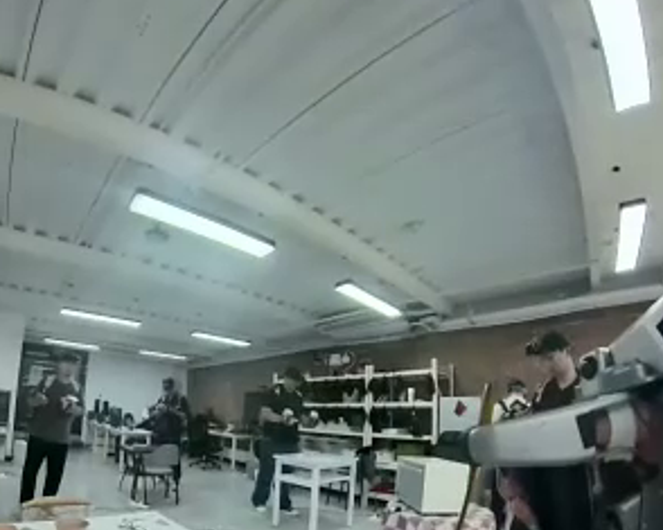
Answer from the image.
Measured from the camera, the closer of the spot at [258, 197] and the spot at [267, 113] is the spot at [267, 113].
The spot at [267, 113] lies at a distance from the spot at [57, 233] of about 8.1 feet.
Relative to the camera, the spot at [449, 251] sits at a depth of 12.4 feet.
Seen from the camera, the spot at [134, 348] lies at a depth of 15.8 feet.
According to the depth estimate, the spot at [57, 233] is 9.0 feet from the camera.
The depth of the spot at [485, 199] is 9.7 feet.
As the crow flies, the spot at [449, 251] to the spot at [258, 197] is 7.1 feet.
